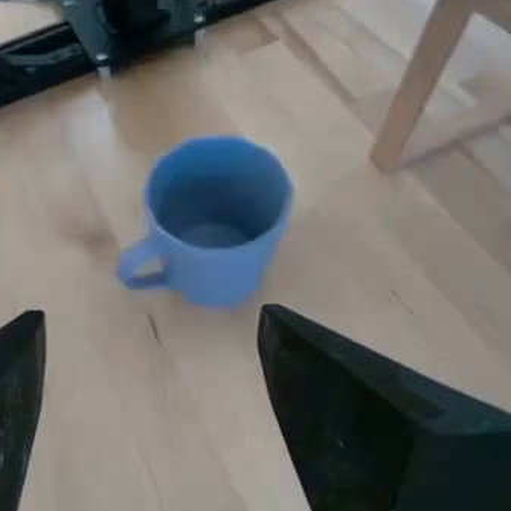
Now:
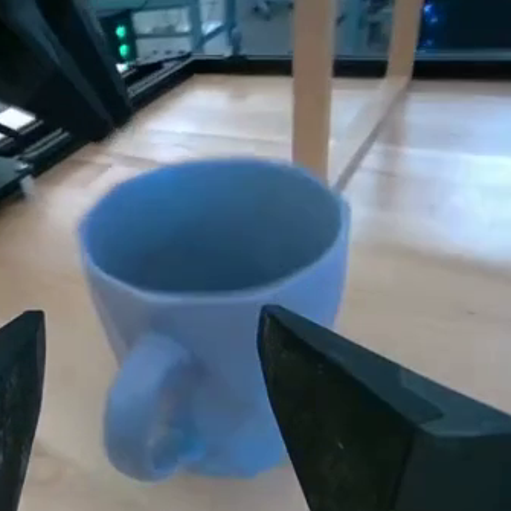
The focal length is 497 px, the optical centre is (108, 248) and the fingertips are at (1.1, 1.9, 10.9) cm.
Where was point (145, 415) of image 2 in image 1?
[132, 266]
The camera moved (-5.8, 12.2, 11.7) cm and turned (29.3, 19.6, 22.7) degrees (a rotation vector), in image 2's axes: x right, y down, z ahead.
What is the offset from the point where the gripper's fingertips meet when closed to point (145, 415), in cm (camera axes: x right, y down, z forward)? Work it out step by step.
Match in image 1: (132, 266)
Lens distortion: small
Corrected for the turn = (132, 266) rotated by (-29.3, -19.6, -22.7) degrees = (13, 578)
Disparity in y = 578 - 415 = 163 px
Pixels from centre = 578 - 248 = 330 px
Depth = (focal length × move down - pixels from centre × move ahead) / disparity = (497 × 12.2 - 330 × 11.7) / 163 = (6063.4 - 3861) / 163 = 2202.4 / 163 = 13.5 cm
Right of the camera = (x - centre x) × depth / focal length = (145 - 108) × 13.5 / 497 = 1.0 cm
Down from the camera = (y - centre y) × depth / focal length = (415 - 248) × 13.5 / 497 = 4.5 cm
Offset = (right, down, depth) - fingertips = (1.0, 4.5, 13.5) - (1.1, 1.9, 10.9) = (-0.1, 2.6, 2.6) cm
Between the fingers? no
